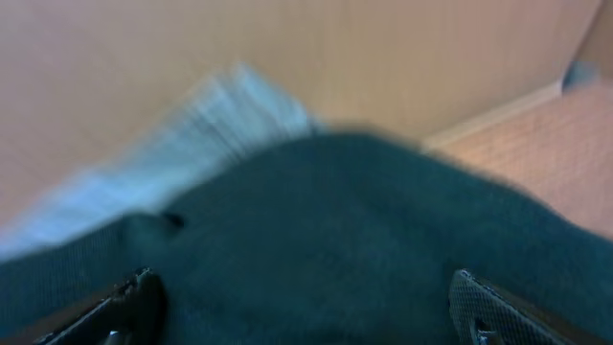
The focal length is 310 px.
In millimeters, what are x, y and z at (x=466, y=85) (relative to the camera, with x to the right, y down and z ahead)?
(158, -83, 299)

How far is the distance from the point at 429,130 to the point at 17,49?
0.32m

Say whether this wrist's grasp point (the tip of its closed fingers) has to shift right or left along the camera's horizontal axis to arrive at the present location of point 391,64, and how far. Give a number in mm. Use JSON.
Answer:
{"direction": "right", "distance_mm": 70}

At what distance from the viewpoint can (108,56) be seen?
0.552 feet

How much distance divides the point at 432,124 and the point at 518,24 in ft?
0.36

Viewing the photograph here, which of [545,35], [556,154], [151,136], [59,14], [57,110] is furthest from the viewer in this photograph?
[545,35]

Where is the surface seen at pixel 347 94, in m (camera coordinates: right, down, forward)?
(0.035, -0.062, 0.251)

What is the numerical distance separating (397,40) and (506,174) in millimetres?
146

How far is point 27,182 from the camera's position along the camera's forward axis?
0.628 feet

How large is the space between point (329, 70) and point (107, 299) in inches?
7.90

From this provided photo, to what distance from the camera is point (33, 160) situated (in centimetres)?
18.5

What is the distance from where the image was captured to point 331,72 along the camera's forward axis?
23.2 centimetres

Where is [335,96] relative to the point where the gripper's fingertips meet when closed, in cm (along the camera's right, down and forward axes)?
(2.5, -9.4, 15.2)

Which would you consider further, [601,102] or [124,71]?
[601,102]

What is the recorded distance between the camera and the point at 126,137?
20.0cm

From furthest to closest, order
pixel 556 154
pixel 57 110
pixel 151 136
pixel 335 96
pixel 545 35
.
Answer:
pixel 545 35 > pixel 556 154 > pixel 335 96 > pixel 151 136 > pixel 57 110

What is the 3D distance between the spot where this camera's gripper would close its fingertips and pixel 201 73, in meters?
0.15

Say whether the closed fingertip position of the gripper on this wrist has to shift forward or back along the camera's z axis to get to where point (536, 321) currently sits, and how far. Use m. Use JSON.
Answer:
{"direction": "back", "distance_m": 0.033}

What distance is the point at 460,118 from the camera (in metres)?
0.32

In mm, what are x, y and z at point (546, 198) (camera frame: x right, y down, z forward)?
(189, 22, 240)

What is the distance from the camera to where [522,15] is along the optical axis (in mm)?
271

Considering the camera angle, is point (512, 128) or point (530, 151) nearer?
point (530, 151)

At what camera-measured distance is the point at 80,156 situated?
7.68 inches

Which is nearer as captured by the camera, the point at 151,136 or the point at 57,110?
the point at 57,110

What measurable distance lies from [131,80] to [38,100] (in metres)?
0.05

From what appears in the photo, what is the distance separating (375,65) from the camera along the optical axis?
0.24m

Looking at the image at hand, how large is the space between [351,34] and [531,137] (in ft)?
0.66
